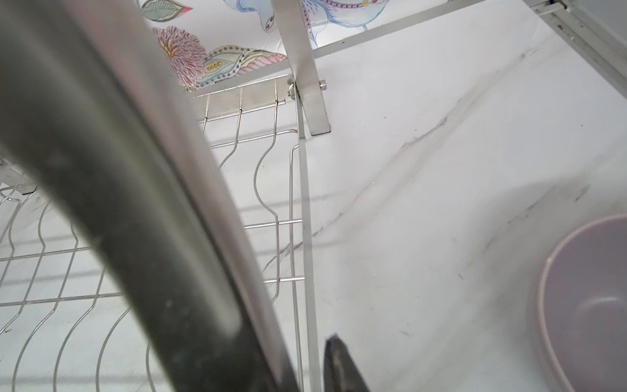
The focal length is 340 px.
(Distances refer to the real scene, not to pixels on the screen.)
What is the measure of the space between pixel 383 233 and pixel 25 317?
34.1cm

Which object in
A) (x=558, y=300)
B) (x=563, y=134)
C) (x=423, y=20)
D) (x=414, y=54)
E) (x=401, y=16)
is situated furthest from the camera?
(x=401, y=16)

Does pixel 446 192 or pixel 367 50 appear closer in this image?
pixel 446 192

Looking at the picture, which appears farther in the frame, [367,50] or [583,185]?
[367,50]

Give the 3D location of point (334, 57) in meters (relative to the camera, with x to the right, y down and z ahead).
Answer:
(0.022, -0.154, 0.391)

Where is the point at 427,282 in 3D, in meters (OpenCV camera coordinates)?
(0.079, 0.056, 0.256)

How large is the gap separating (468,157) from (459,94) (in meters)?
0.07

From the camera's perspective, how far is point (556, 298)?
198 millimetres

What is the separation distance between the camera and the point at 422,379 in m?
0.23

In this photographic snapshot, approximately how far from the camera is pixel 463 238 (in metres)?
0.27

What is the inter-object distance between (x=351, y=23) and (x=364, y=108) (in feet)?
0.49

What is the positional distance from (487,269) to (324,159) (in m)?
0.15

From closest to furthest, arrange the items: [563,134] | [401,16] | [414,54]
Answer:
[563,134] → [414,54] → [401,16]

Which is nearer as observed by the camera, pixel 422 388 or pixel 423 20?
pixel 422 388

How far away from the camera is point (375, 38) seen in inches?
15.45

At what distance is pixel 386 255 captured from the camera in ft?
0.89

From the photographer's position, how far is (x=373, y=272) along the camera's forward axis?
26.6cm

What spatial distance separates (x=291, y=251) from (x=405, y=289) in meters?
0.09

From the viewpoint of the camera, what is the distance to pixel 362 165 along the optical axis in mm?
313

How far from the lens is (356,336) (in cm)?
24.8

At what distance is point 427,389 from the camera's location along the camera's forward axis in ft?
0.75

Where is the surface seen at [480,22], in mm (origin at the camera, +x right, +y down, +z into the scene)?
(175, -174, 368)

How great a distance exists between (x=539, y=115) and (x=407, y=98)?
0.347 feet
